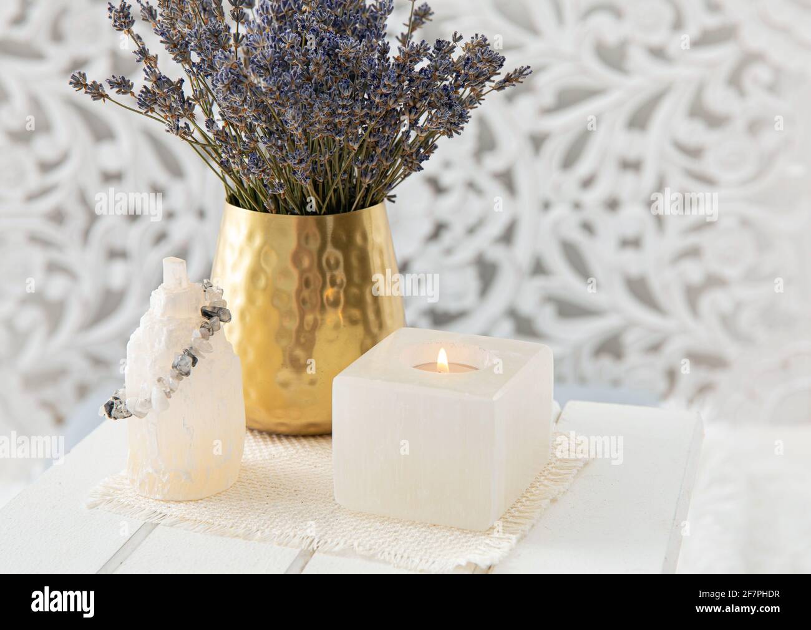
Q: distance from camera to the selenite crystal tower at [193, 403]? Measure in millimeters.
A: 892 millimeters
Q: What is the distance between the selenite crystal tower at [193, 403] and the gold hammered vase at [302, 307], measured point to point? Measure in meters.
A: 0.106 meters
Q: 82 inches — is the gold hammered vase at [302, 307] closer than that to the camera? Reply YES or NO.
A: YES
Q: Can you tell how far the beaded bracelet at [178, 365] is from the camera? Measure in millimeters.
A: 875 millimeters
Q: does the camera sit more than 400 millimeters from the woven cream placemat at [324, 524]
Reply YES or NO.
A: YES
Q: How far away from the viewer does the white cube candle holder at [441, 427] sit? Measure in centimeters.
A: 86.3 centimeters
